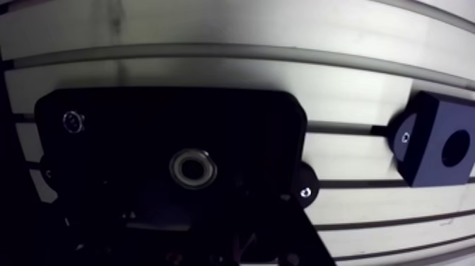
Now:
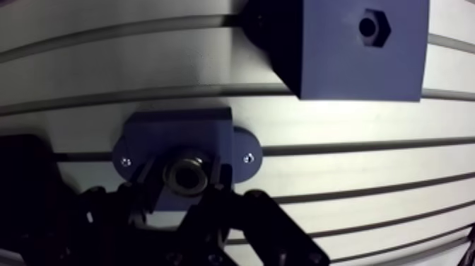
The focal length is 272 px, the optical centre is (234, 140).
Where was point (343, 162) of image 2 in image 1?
out of view
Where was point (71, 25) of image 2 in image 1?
out of view
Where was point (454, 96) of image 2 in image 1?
out of view
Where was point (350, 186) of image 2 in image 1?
out of view
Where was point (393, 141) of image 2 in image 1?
out of view
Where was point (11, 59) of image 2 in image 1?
out of view
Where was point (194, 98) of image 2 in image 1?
[459, 88]
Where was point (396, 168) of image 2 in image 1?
out of view
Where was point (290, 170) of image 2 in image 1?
out of view
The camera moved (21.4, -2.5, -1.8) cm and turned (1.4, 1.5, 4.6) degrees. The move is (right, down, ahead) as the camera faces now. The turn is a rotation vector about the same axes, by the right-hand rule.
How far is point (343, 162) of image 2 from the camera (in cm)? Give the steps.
Match in image 1: out of view, so can't triangulate
Depth ≈ 22.2 cm
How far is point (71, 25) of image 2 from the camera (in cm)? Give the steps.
Match in image 1: out of view, so can't triangulate
Depth ≈ 16.4 cm
